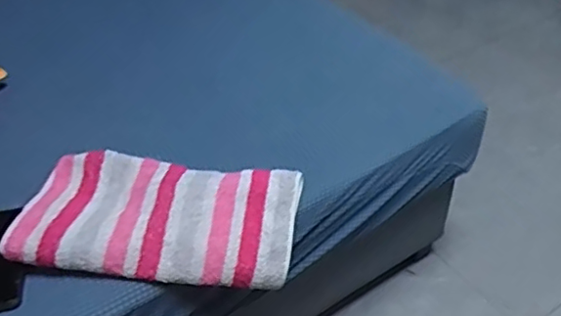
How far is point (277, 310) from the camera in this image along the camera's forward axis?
952 millimetres

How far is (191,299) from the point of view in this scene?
759mm

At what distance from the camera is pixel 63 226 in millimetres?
736

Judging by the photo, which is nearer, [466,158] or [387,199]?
[387,199]

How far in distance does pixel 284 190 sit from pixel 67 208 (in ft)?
0.905

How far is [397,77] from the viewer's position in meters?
1.074

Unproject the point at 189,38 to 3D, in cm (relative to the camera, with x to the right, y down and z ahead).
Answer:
(-19.8, -25.9, 131.7)

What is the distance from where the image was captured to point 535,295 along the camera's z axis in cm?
118.8

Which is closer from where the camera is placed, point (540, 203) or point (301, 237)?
point (301, 237)

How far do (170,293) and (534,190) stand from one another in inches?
40.81

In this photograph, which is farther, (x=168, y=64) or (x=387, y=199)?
(x=168, y=64)

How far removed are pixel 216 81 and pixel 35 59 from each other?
37.5 cm

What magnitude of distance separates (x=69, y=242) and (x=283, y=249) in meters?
0.258

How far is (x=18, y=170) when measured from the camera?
99.0cm

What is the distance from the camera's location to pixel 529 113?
1644 millimetres

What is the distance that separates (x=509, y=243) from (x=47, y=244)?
0.995 metres

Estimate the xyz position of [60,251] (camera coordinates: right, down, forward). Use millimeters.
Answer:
(-259, 112, 707)

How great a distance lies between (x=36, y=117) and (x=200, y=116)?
0.351 meters

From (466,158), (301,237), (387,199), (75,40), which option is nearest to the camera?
(301,237)

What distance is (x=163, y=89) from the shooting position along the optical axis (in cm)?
125.8

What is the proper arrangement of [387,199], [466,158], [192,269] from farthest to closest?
[466,158] > [387,199] > [192,269]

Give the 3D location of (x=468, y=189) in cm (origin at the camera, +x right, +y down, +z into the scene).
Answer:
(46.1, 7.7, 142.3)

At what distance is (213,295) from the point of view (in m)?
0.776
